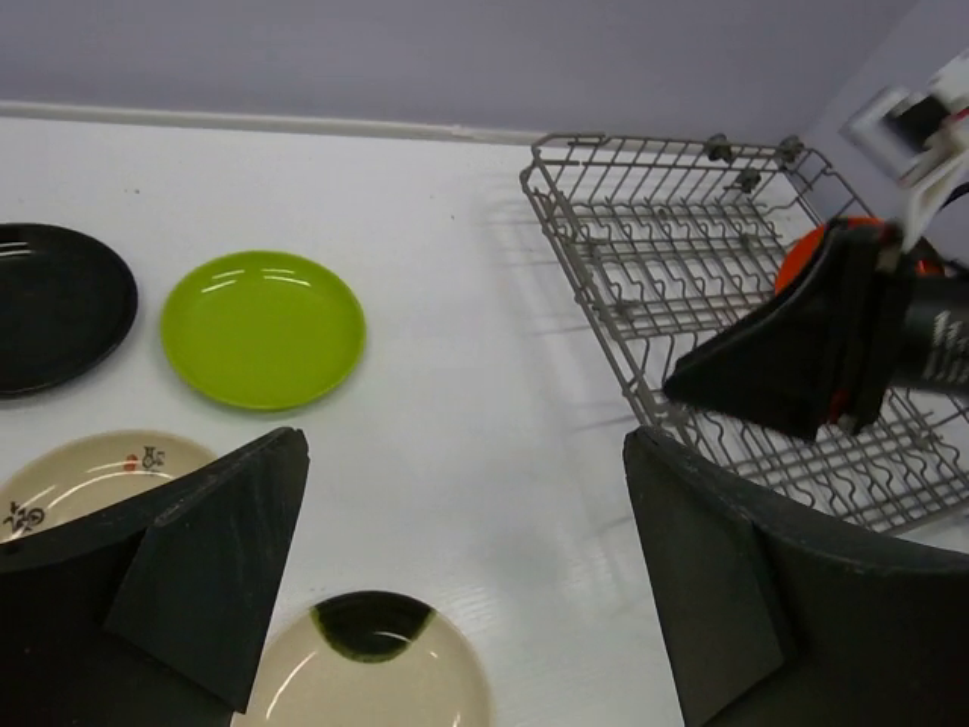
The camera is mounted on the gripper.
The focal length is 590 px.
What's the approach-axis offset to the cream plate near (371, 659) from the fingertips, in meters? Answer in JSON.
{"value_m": 0.011}

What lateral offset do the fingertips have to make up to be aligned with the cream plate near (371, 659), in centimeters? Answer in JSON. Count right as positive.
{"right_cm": -6.7}

